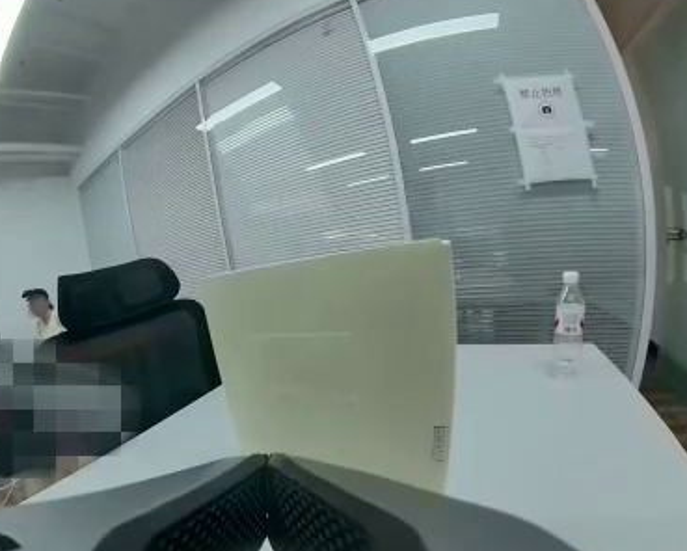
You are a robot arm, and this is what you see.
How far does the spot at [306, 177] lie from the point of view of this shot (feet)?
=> Approximately 4.8 ft
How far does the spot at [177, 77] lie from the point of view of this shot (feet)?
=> Approximately 5.5 ft
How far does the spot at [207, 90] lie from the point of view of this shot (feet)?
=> Approximately 5.3 ft
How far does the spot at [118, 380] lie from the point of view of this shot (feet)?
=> Approximately 1.7 ft
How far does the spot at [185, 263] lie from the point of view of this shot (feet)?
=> Approximately 6.1 ft
